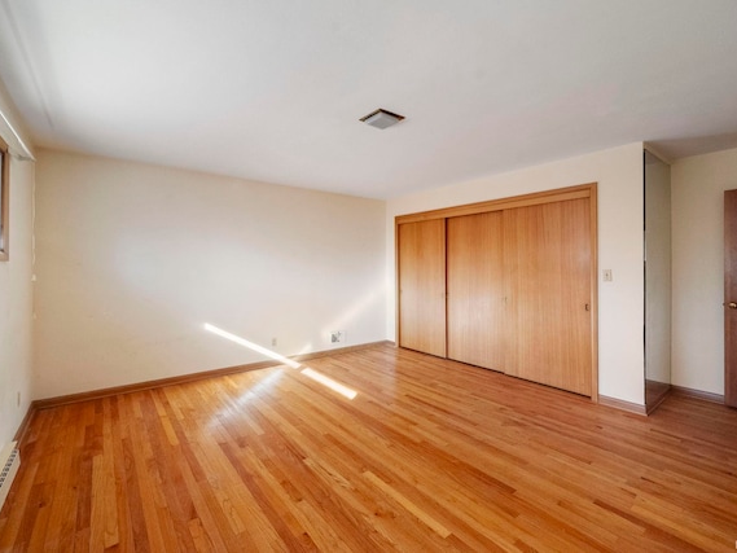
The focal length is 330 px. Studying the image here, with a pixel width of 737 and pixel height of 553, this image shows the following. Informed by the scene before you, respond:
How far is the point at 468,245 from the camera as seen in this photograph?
15.0ft

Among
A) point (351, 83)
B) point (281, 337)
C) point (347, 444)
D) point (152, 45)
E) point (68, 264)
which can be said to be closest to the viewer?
point (152, 45)

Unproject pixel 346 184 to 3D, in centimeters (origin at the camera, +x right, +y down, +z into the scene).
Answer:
(-32, -129, 456)

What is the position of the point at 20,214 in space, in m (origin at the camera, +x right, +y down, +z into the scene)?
(-2.85, -0.51, 2.51)

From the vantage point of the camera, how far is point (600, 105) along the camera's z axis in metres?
2.40

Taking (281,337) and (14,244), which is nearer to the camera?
(14,244)

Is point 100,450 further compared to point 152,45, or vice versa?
point 100,450

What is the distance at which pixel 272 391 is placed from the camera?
3.50 m

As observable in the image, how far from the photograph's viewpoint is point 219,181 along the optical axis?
13.1 ft

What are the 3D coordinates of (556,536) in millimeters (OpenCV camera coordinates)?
(920, 1285, 1659)

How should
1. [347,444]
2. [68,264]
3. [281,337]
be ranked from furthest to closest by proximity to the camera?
[281,337] → [68,264] → [347,444]

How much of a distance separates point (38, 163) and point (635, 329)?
590cm

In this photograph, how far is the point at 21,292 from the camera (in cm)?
253

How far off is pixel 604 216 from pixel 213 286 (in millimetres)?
4365

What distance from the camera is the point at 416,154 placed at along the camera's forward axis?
3360 mm

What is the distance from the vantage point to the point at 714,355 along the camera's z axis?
11.3 feet

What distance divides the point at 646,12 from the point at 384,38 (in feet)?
3.89

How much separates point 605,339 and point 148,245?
4.90 m

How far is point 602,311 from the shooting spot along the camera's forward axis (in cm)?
336

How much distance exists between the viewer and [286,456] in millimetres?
2294

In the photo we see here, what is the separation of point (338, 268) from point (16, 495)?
3.96m

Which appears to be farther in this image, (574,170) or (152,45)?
(574,170)

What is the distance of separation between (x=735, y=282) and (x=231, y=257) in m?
5.32
